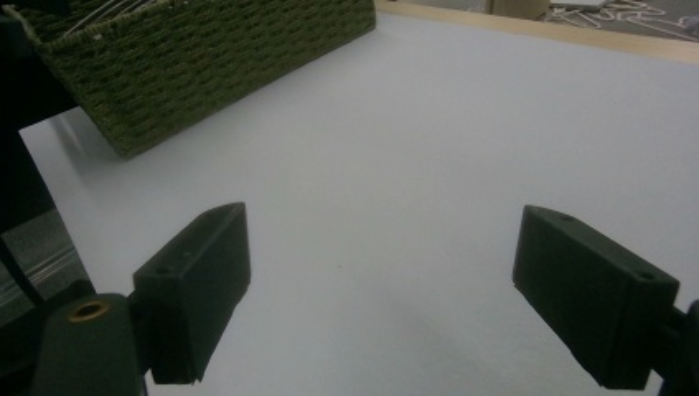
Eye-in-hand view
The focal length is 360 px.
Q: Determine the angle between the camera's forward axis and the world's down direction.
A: 46°
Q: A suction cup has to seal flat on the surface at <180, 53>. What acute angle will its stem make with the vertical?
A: 89°
